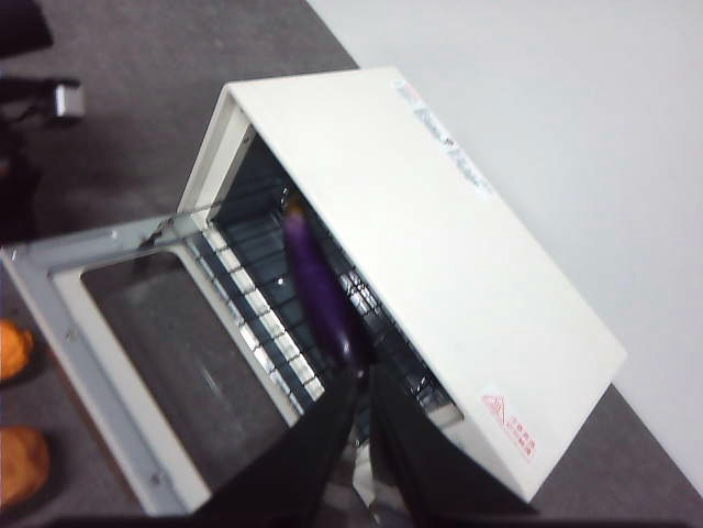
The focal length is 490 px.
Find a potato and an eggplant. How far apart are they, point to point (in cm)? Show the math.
Potato: at (25, 462), depth ~ 31.9 cm
Eggplant: at (335, 323), depth ~ 39.6 cm
Offset across the image ~ 21.2 cm
Depth offset = 39.6 - 31.9 = 7.7 cm
Straight-line distance = sqrt(offset across the image**2 + depth offset**2) = sqrt(21.2**2 + 7.7**2) = 22.6 cm
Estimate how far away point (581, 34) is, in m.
0.62
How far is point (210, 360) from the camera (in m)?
0.47
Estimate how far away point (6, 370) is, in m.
0.36
